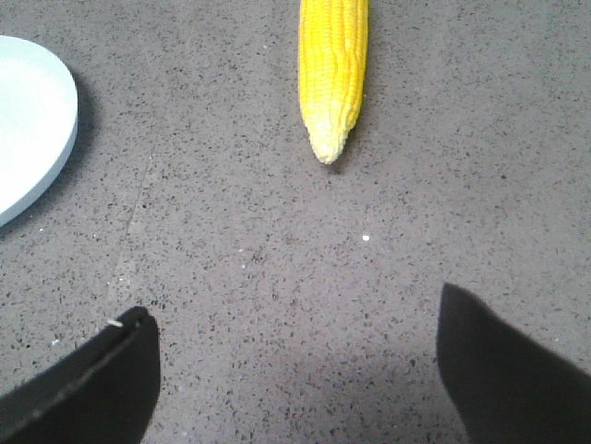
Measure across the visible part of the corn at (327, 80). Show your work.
Real size ≈ 4.3 cm
Opposite edges: (298, 80), (363, 82)
Size in the image = sqrt((363 - 298)^2 + (82 - 80)^2) = 65 px
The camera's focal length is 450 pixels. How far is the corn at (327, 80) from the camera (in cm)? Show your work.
Depth = focal length * real size / size in the image = 450 * 4.3 / 65 = 29.8 cm
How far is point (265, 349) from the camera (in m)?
0.247
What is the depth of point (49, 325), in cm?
25.7
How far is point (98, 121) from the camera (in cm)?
33.0
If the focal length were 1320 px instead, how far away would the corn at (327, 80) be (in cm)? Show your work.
Depth = focal length * real size / size in the image = 1320 * 4.3 / 65 = 87.3 cm
